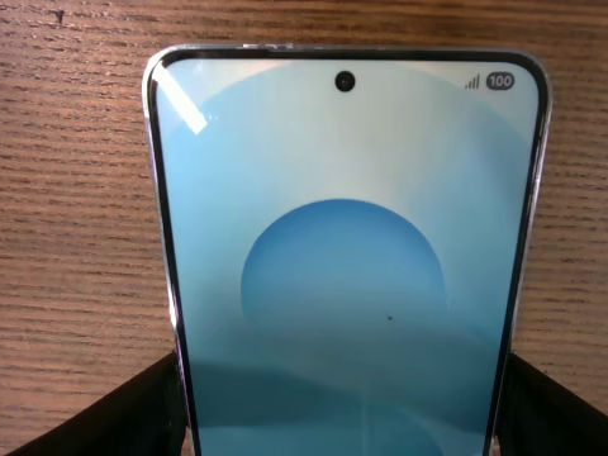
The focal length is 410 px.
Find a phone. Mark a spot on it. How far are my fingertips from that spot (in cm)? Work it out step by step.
Where the fingertips would meet: at (341, 374), depth ≈ 9.5 cm
Phone: at (348, 157), depth ≈ 7.0 cm
Forward = object depth − fingertip depth = 7.0 − 9.5 = -2.5 cm
Right of the fingertips ≈ 0.2 cm
Down from the fingertips ≈ -4.6 cm
Straight-line distance = √(forward² + right² + down²) = √((-2.5)² + 0.2² + (-4.6)²) = 5.2 cm
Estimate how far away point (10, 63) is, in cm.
7.8
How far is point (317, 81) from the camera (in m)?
0.066
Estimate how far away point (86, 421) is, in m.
0.062
